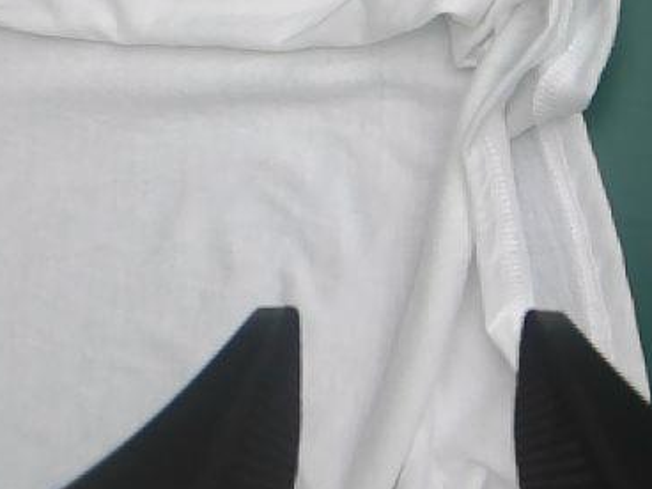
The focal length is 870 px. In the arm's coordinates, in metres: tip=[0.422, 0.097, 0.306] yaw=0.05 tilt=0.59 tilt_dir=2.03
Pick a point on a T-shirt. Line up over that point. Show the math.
T-shirt: pixel (151, 165)
Spot straight below the gripper: (546, 326)
Gap right in the image ≈ -0.169 m
Gap up in the image ≈ 0.065 m
Image right, in the arm's axes = (cos(yaw), sin(yaw)) = (cos(0.05), sin(0.05)) = (0.999, 0.050)
Image up, in the arm's axes = (-sin(yaw), cos(yaw)) = (-0.050, 0.999)
Move = gap right × image right + gap up × image up = -0.169 × (0.999, 0.050) + 0.065 × (-0.050, 0.999) = (-0.172, 0.056) m
Target = tip + move = (0.422, 0.097) + (-0.172, 0.056) = (0.250, 0.153) m
Distance to move = √((-0.172)² + 0.056²) = 0.181 m
Lined up before moving (within 0.02 m)? 0.181 ≥ 0.02, so no
